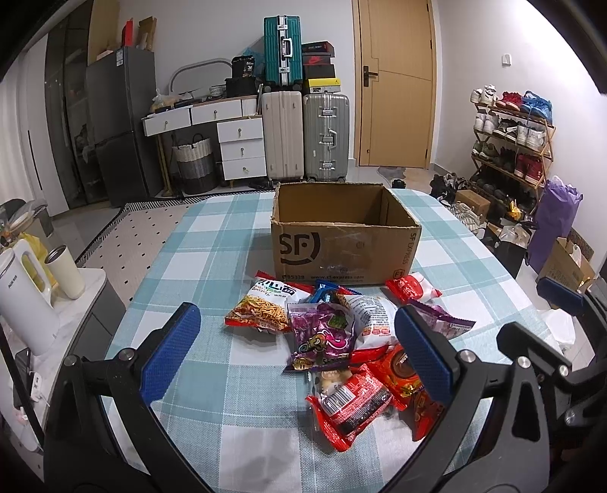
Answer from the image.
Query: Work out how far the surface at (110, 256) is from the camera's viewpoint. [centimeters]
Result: 132.5 centimeters, roughly.
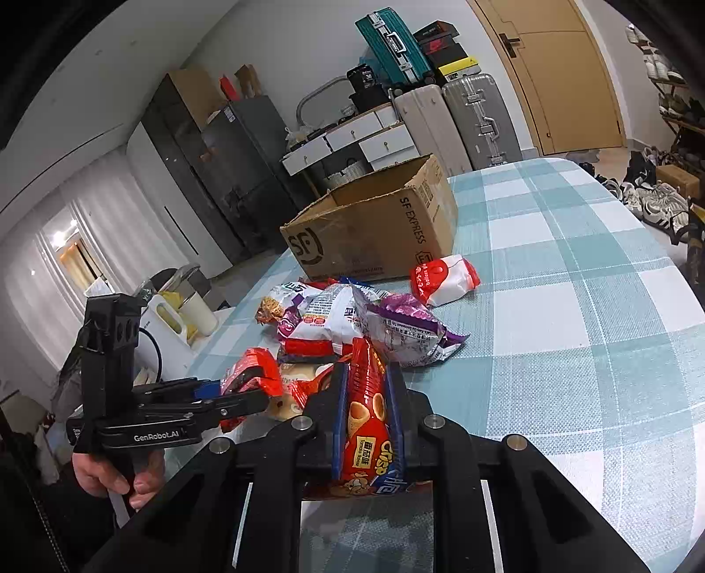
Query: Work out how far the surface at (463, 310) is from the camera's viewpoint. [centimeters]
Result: 25.7 centimeters, roughly.
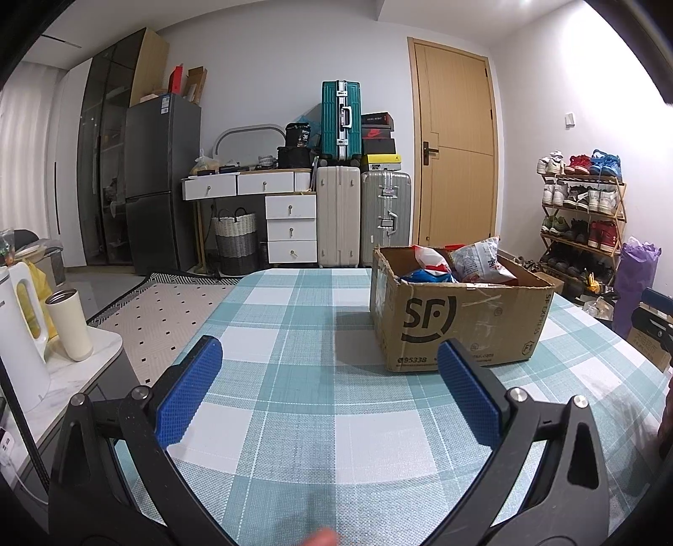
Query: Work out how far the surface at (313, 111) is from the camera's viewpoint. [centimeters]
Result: 214.3 centimeters, roughly.
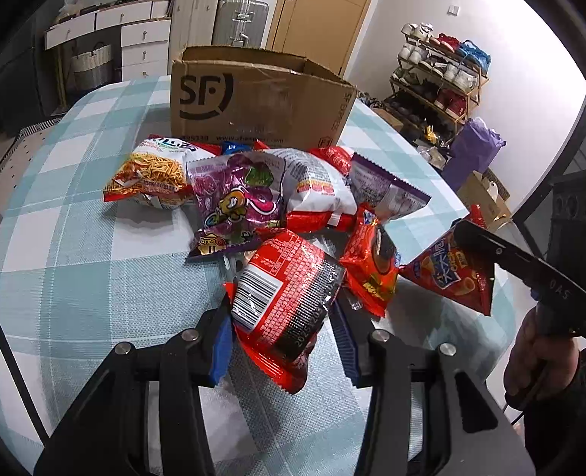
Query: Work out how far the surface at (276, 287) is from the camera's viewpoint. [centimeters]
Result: 9.6 centimeters, roughly.
